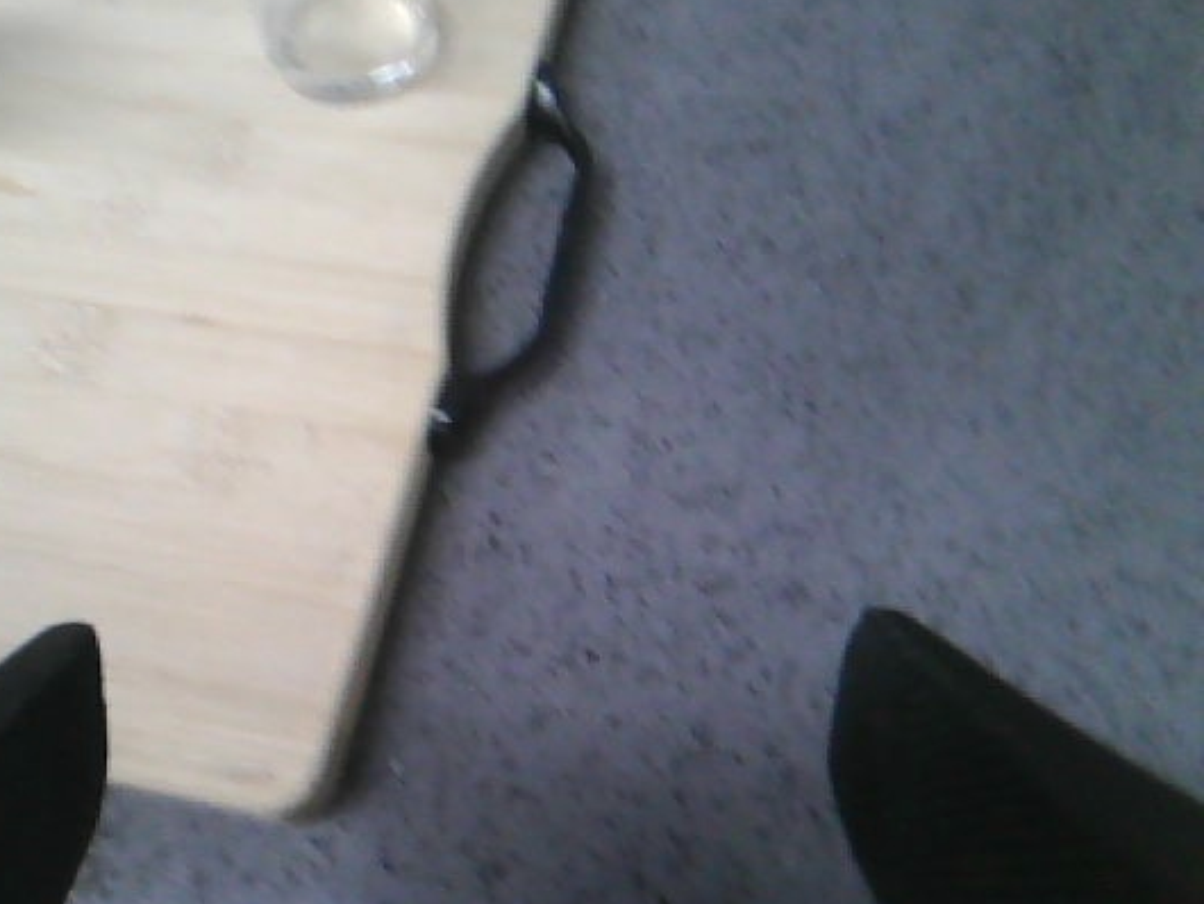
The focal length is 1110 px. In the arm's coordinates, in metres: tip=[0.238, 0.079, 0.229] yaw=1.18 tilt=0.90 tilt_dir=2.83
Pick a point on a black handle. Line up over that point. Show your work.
Black handle: at (469, 389)
Going straight down, the gripper lands at: (552, 856)
Error right in the image ≈ -0.012 m
Error up in the image ≈ 0.092 m
Image right, in the arm's axes = (cos(yaw), sin(yaw)) = (cos(1.18), sin(1.18)) = (0.381, 0.925)
Image up, in the arm's axes = (-sin(yaw), cos(yaw)) = (-0.925, 0.381)
Move = error right * image right + error up * image up = -0.012 * (0.381, 0.925) + 0.092 * (-0.925, 0.381) = (-0.090, 0.024) m
Goal = tip + move = (0.238, 0.079) + (-0.090, 0.024) = (0.148, 0.103) m
Length of the move = sqrt((-0.090)^2 + 0.024^2) = 0.093 m
Lined up before the move (within 0.02 m)? 0.093 >= 0.02, so no
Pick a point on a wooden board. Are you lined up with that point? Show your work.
Wooden board: at (96, 316)
Going straight down, the gripper lands at: (552, 856)
Error right in the image ≈ -0.096 m
Error up in the image ≈ 0.115 m
Image right, in the arm's axes = (cos(yaw), sin(yaw)) = (cos(1.18), sin(1.18)) = (0.381, 0.925)
Image up, in the arm's axes = (-sin(yaw), cos(yaw)) = (-0.925, 0.381)
Move = error right * image right + error up * image up = -0.096 * (0.381, 0.925) + 0.115 * (-0.925, 0.381) = (-0.143, -0.045) m
Goal = tip + move = (0.238, 0.079) + (-0.143, -0.045) = (0.095, 0.034) m
Length of the move = sqrt((-0.143)^2 + (-0.045)^2) = 0.150 m
Lined up (within 0.02 m)? 0.150 >= 0.02, so no
